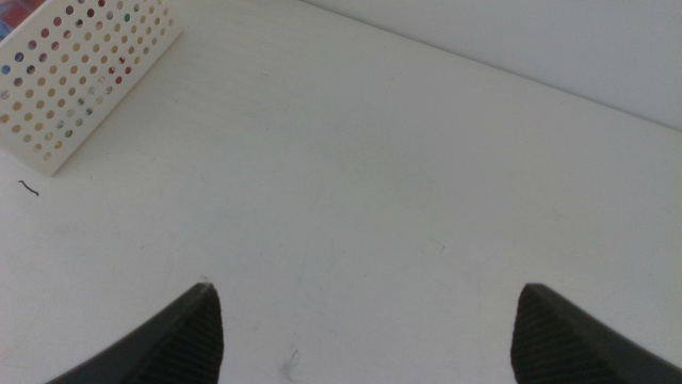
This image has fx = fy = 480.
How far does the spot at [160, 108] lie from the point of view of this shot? The spot at [160, 108] sits about 53.0 cm away.
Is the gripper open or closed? The gripper is open, as its two fingers are widely separated.
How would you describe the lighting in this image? Dim and fairly even.
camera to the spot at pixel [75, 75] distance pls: I'd estimate 47.2 cm.
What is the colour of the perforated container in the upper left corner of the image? The perforated container is white or cream.
